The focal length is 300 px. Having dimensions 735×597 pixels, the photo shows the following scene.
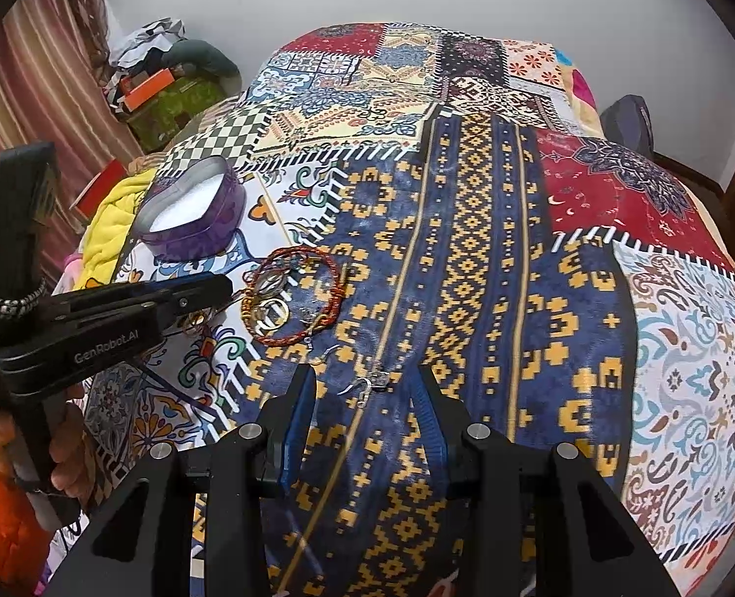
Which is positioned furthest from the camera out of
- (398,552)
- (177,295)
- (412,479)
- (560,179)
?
(560,179)

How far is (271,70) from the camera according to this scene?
49.0 centimetres

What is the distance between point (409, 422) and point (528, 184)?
6.91 inches

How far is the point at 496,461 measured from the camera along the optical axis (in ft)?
0.208

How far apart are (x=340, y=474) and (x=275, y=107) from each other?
337 millimetres

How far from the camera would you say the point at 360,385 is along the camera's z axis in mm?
142

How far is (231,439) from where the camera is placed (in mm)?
70

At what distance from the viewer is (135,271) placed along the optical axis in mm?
208

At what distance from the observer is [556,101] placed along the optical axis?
41.0 centimetres

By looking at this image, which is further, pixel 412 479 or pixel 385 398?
pixel 385 398

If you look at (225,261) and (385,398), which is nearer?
(385,398)

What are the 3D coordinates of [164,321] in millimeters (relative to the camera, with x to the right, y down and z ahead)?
(-86, 10, 108)

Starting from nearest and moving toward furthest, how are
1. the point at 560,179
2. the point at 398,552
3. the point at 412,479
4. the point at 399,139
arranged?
the point at 398,552 → the point at 412,479 → the point at 560,179 → the point at 399,139

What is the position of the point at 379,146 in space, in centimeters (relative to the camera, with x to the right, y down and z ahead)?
(0.9, -11.5, 21.0)

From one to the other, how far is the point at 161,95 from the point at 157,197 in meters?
1.442

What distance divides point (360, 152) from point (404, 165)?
0.123 ft

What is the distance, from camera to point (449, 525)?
0.301 feet

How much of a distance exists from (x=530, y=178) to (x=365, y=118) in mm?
151

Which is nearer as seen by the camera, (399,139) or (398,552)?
(398,552)

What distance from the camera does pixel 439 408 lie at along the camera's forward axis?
0.089 meters

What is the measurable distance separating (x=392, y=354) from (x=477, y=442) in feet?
0.264

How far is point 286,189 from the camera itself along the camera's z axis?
0.767 feet

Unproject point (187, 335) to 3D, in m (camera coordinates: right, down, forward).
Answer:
(-0.114, 0.023, 0.168)
